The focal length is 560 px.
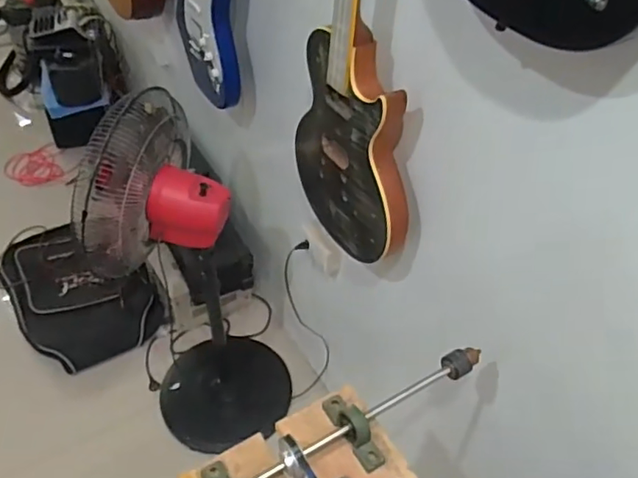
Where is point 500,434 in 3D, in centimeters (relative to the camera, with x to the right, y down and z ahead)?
(33.9, 36.5, 104.8)

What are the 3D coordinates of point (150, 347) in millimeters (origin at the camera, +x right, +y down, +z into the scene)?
(-552, 356, 1861)

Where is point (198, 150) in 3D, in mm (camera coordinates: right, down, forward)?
(-426, -314, 2004)

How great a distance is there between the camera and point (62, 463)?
1540 millimetres

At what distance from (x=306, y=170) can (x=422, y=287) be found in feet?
1.121

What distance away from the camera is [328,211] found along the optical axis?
1158 mm

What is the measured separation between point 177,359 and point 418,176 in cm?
110.4

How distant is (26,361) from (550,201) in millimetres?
1678

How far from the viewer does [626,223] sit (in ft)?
2.589

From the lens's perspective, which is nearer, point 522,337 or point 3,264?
point 522,337

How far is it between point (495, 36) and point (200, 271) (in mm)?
885

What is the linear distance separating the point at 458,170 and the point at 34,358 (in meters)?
1.533

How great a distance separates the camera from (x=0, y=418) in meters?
1.662

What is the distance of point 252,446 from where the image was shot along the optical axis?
32.72 inches

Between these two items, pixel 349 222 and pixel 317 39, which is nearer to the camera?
pixel 317 39

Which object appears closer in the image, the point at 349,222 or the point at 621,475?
the point at 621,475

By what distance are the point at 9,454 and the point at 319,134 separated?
126.3 centimetres

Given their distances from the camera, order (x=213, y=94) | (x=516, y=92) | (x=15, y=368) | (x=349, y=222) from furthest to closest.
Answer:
(x=15, y=368) > (x=213, y=94) > (x=349, y=222) > (x=516, y=92)

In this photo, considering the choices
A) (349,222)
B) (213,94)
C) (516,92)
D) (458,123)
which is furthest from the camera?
(213,94)

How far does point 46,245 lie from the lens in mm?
2092

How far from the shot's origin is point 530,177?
0.898 metres

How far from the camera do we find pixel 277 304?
1938 millimetres

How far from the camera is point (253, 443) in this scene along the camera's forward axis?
2.738 feet
